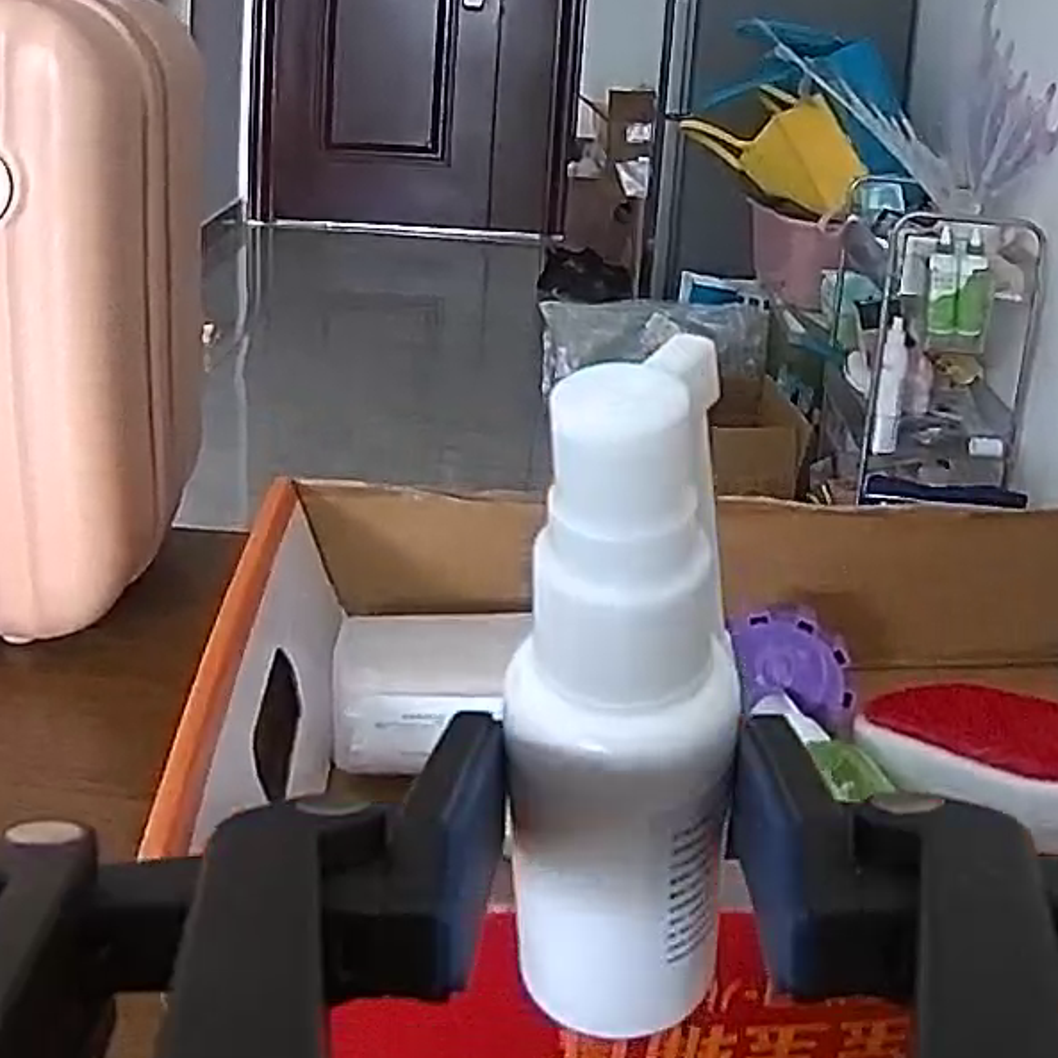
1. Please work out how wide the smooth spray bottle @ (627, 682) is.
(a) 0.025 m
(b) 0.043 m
(a) 0.025 m
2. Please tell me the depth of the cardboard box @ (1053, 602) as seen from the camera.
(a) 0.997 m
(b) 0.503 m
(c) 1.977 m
(b) 0.503 m
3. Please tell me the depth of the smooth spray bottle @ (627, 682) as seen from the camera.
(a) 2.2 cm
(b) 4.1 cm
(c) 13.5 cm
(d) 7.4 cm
(c) 13.5 cm
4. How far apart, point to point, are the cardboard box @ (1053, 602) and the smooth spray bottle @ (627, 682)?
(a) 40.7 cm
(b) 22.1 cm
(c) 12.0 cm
(a) 40.7 cm
